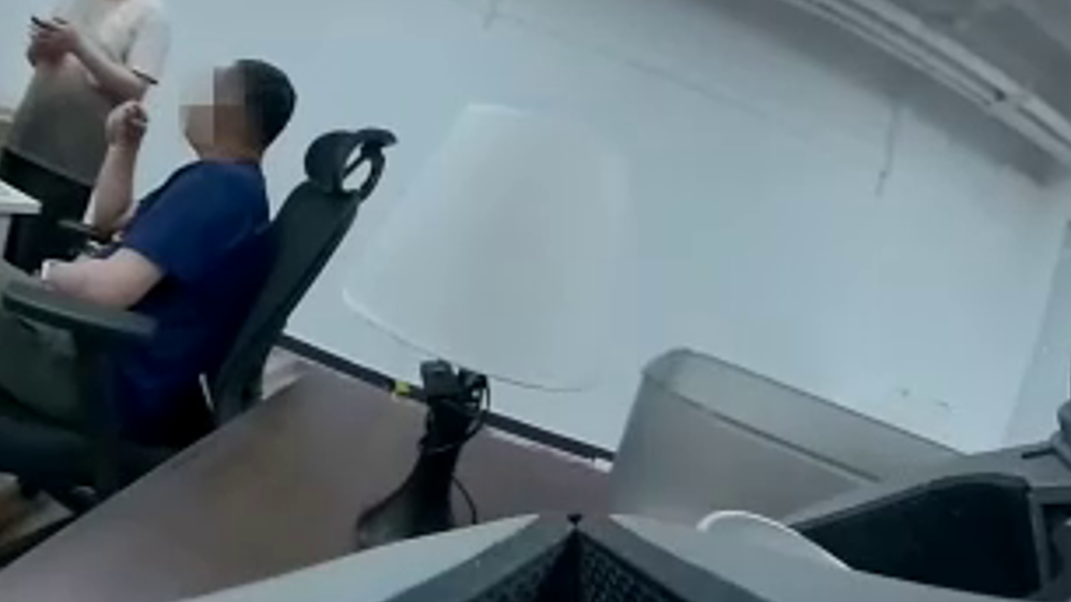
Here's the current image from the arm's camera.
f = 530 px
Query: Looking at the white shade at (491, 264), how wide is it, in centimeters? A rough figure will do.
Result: ~16 centimeters
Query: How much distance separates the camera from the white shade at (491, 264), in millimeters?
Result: ~321 millimeters
